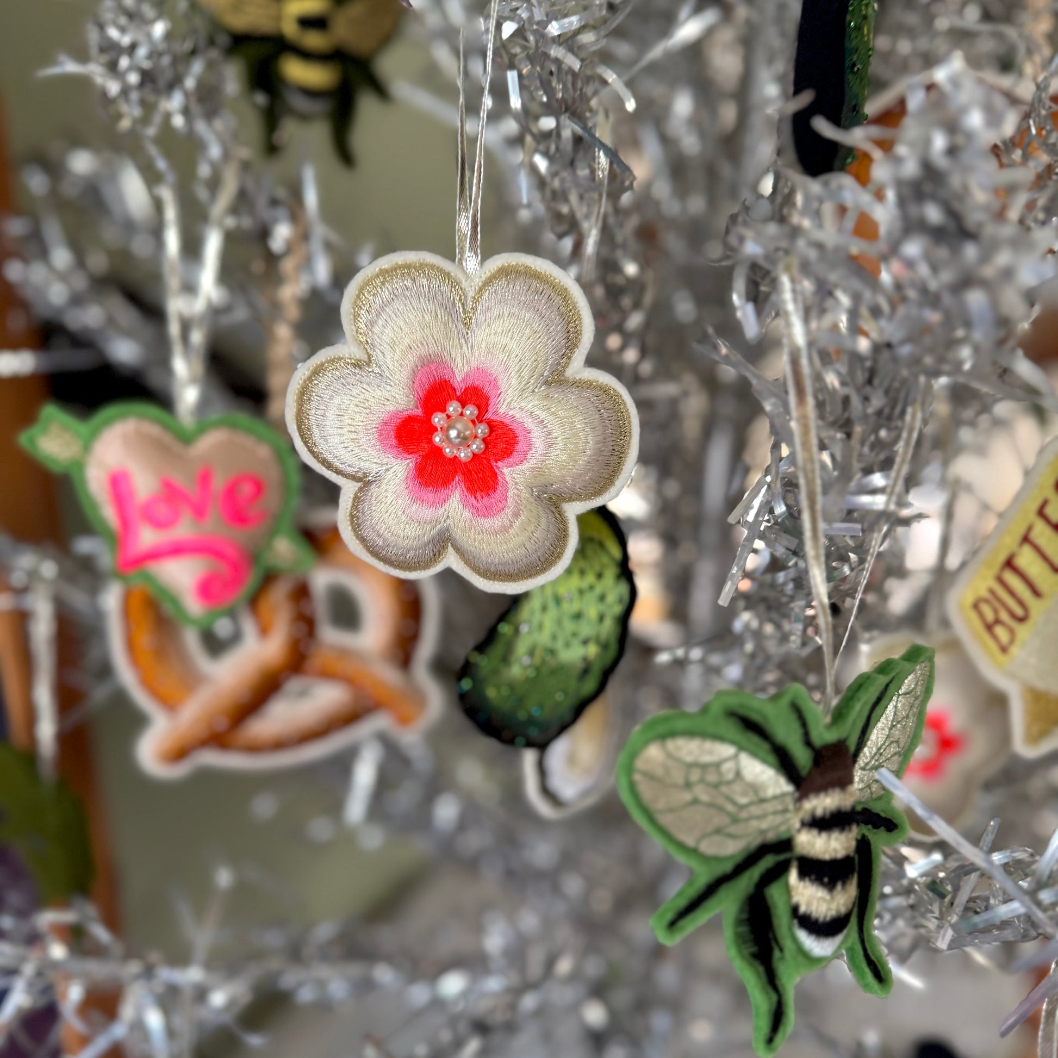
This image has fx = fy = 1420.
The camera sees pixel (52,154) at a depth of 21.7 inches.
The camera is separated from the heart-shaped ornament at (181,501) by 16.3 inches.
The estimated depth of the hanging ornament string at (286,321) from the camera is 17.1 inches.
